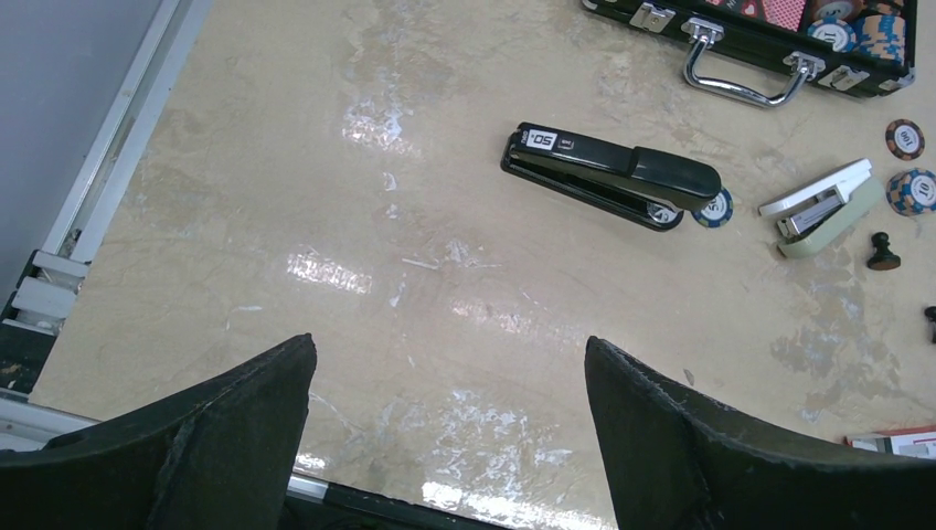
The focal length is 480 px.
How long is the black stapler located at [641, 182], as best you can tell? approximately 14.6 centimeters
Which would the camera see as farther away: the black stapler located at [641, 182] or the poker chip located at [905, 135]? the poker chip
